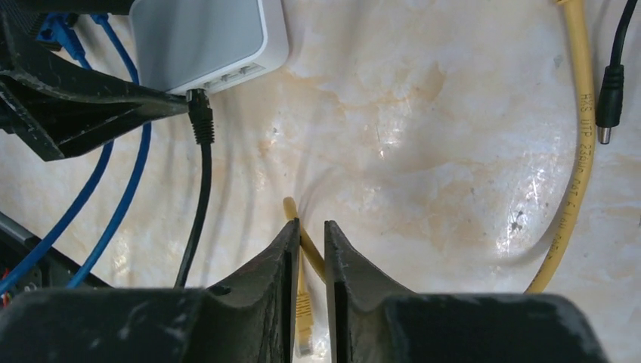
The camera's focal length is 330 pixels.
Which way should I jog the tool to line it up with the plug at column 611, row 96, left or right?
Right.

What is the depth value of the plug at column 611, row 96?
14.3 centimeters.

